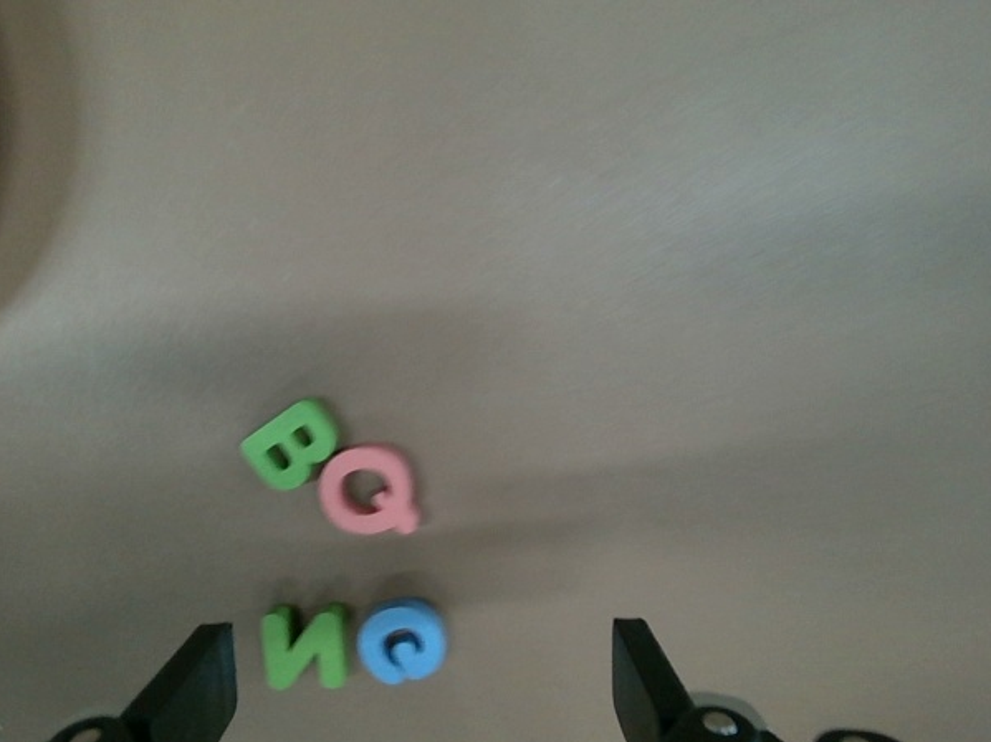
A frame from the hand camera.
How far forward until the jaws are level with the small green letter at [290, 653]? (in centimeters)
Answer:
approximately 7.0 cm
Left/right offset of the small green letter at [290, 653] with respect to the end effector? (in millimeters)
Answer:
54 mm left
